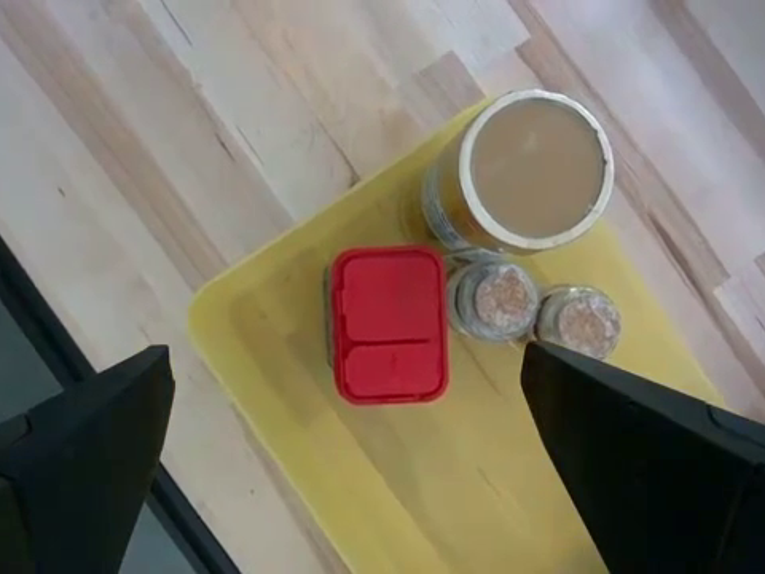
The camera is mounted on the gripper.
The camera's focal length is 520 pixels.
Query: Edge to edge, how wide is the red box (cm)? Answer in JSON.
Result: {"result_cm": 4.9}
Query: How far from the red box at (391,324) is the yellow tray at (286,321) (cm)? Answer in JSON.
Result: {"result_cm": 9.4}
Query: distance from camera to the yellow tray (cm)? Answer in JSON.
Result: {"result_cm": 29.6}
